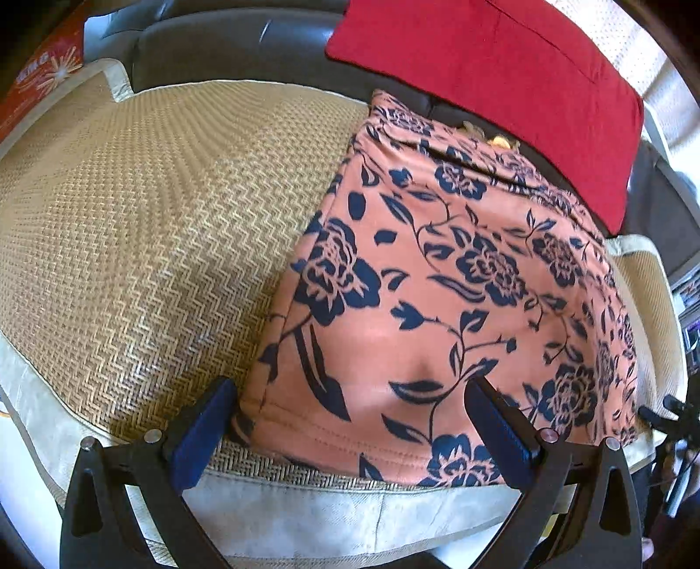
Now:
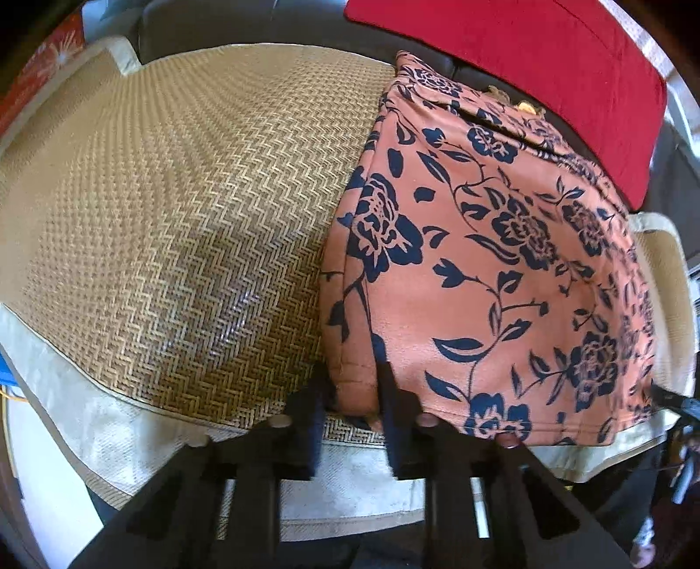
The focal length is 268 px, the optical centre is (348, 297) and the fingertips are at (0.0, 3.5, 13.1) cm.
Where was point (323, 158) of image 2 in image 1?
[283, 204]
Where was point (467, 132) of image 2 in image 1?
[434, 171]
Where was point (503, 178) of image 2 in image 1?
[471, 215]
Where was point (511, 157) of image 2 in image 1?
[480, 194]
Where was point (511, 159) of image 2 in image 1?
[480, 195]
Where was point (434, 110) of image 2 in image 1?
[401, 151]
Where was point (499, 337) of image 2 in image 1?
[461, 377]
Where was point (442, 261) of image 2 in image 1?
[400, 304]
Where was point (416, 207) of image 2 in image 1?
[376, 250]
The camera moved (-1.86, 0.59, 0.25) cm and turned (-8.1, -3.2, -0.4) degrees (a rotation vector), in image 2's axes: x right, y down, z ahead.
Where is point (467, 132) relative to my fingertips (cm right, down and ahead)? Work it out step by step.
In image 1: (434, 171)
Lens distortion: too large to triangulate
Depth by eye ≈ 20.2 cm
Right of the camera ≈ 11.4 cm
Down from the camera ≈ -15.8 cm
Offset = (right, down, depth) − fingertips = (11.4, -15.8, 20.2) − (0.0, 3.5, 13.1) = (11.4, -19.3, 7.1) cm
Between the fingers? no
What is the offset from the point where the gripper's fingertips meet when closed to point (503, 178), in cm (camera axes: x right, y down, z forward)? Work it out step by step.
In image 1: (471, 215)
Lens distortion: too large to triangulate
Depth by eye ≈ 19.6 cm
Right of the camera ≈ 14.2 cm
Down from the camera ≈ -10.9 cm
Offset = (right, down, depth) − fingertips = (14.2, -10.9, 19.6) − (0.0, 3.5, 13.1) = (14.2, -14.4, 6.5) cm
Between the fingers? no
